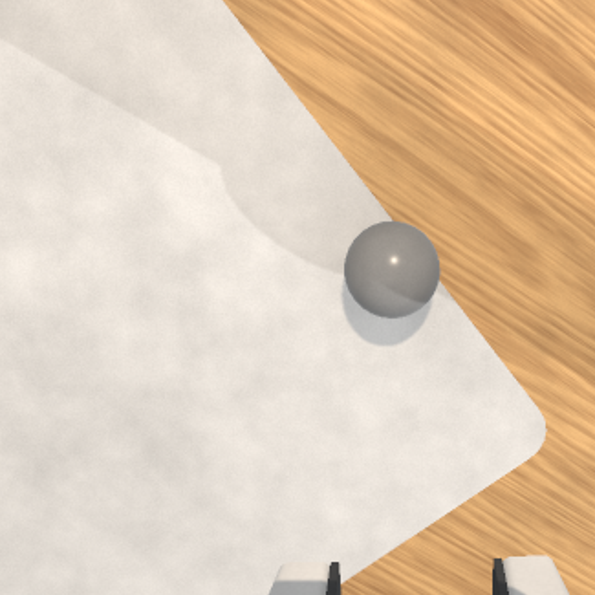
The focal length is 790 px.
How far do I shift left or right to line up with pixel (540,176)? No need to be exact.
6 centimeters right or so.

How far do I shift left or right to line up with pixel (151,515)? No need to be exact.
13 centimeters left or so.

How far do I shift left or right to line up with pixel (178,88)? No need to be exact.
9 centimeters left or so.

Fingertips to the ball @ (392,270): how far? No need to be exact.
approx 19 centimeters

